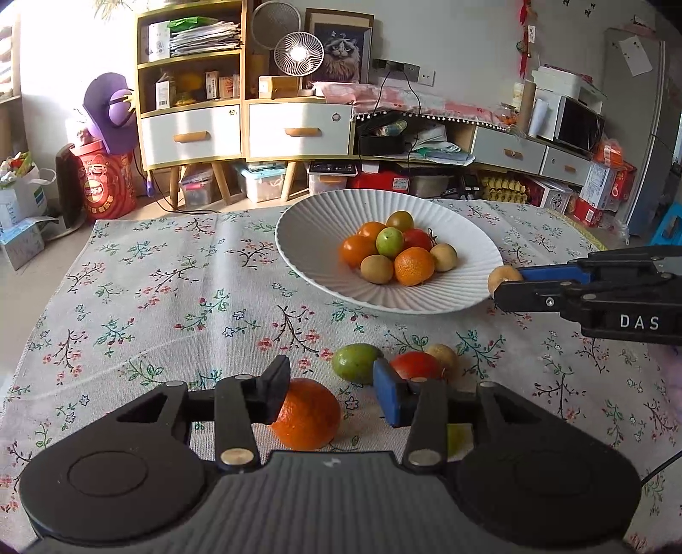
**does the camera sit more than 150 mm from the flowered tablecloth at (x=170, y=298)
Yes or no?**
yes

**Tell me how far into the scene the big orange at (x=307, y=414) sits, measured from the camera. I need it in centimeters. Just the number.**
13.9

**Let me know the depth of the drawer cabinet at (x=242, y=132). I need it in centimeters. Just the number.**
95.0

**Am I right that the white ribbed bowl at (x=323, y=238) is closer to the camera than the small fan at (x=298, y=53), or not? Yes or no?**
yes

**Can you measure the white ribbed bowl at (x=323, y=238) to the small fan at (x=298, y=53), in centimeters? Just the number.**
101.9

